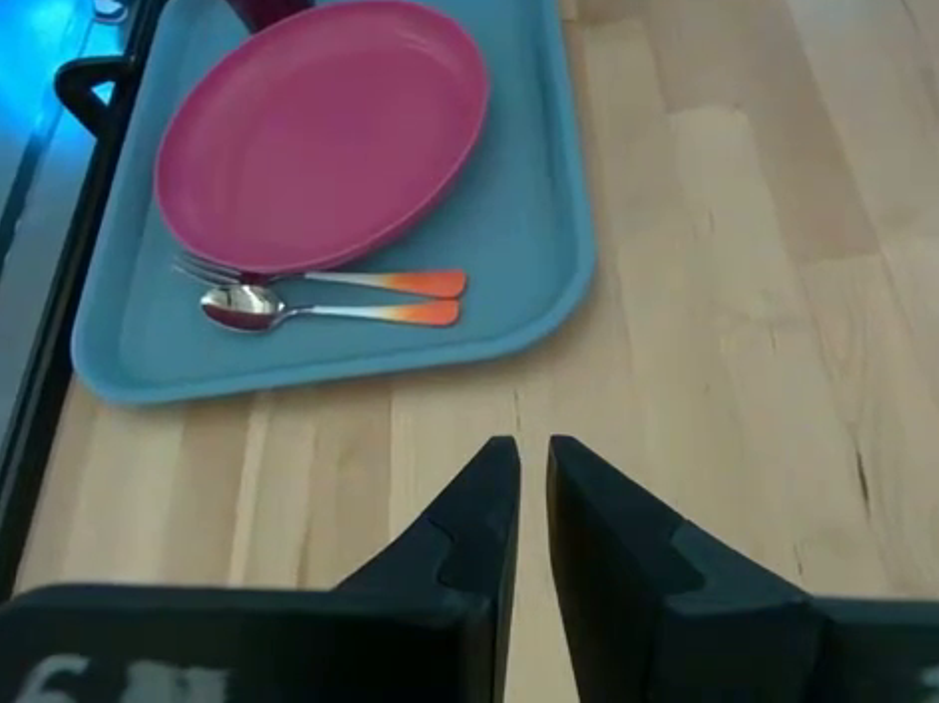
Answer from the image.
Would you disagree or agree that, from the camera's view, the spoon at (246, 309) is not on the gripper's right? Agree.
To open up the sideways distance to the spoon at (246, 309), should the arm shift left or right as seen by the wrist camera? Right.
